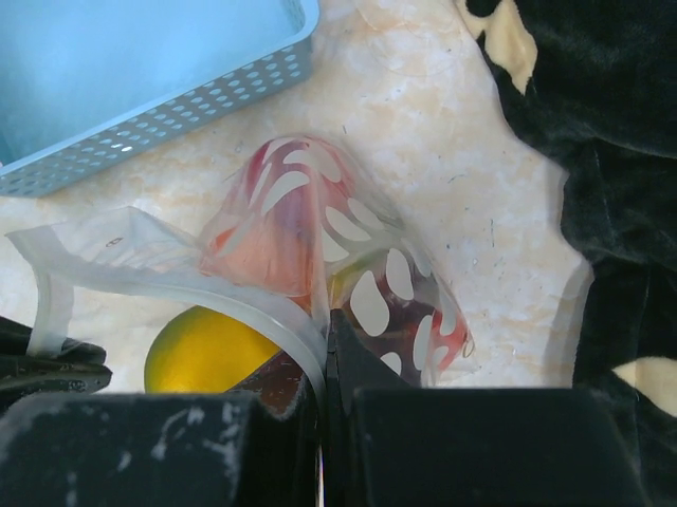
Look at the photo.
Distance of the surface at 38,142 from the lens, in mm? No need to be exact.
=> roughly 355 mm
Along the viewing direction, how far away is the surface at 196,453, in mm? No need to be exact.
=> roughly 31 mm
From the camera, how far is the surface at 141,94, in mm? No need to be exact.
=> roughly 351 mm
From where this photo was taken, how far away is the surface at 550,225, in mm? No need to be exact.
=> roughly 350 mm
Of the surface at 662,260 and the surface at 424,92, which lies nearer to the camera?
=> the surface at 662,260
